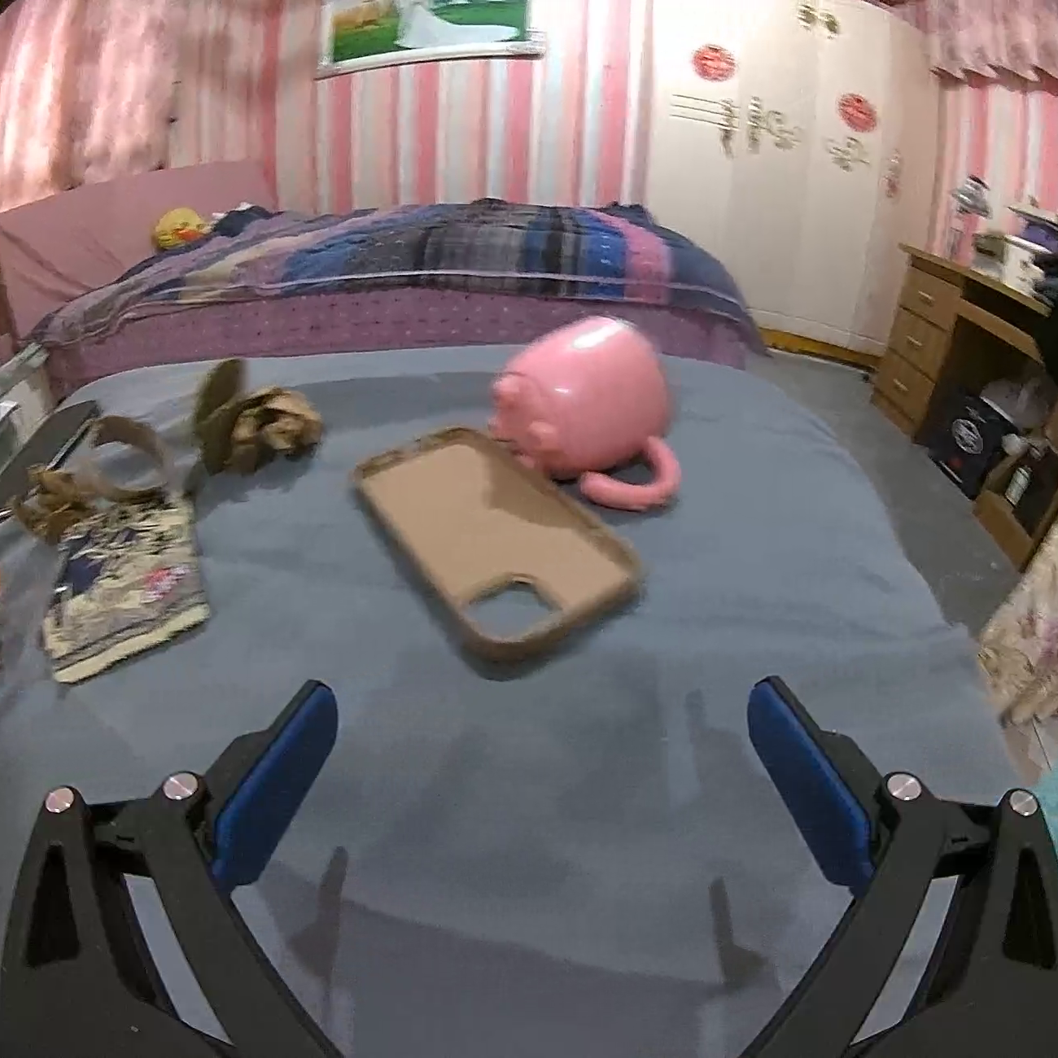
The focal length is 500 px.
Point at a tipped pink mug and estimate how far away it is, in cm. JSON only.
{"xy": [588, 408], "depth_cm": 22.7}
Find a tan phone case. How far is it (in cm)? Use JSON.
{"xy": [498, 538], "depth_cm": 21.8}
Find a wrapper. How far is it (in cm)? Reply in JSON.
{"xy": [124, 583], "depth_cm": 17.4}
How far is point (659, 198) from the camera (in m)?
1.830
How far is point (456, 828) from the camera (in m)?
0.124
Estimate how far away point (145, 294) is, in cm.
92.1
